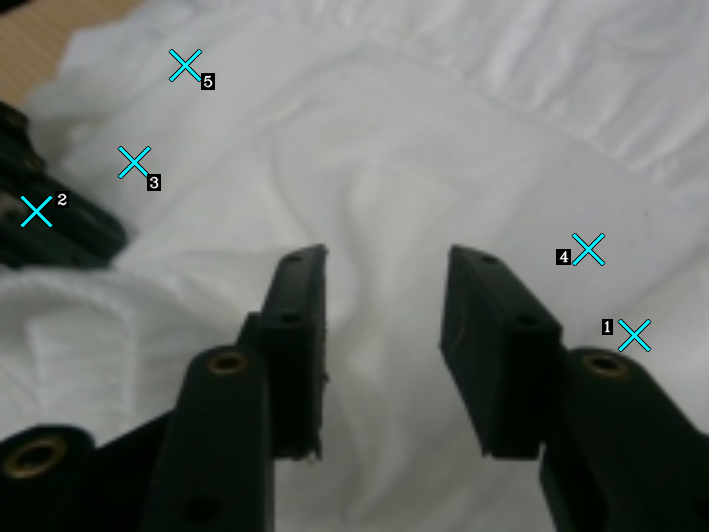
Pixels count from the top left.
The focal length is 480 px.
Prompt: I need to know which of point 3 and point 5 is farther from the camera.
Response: point 5

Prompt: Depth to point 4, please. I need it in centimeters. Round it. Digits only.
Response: 21

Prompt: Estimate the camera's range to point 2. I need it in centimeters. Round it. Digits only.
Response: 19

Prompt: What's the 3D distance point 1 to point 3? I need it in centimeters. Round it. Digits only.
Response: 26

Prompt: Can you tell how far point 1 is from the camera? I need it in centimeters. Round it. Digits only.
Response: 18

